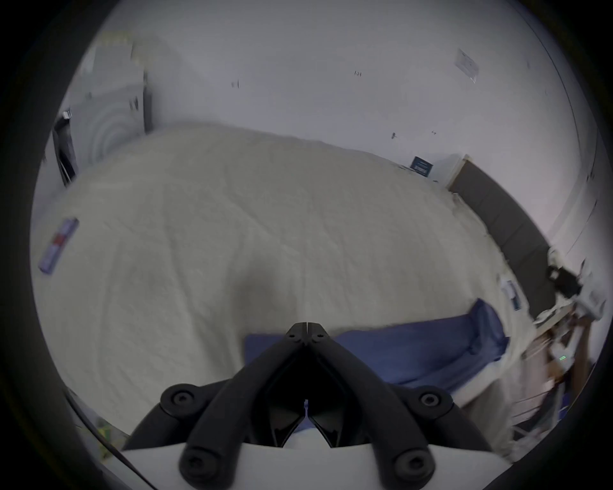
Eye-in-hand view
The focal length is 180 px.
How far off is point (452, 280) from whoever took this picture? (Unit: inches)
Roughly 15.4in.
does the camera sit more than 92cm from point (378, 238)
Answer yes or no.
no
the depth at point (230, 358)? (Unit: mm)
Depth: 177mm.
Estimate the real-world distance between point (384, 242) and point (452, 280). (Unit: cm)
It's about 24.7cm.
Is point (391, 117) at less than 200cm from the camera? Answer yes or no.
yes
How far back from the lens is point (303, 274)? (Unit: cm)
28.9cm from the camera.
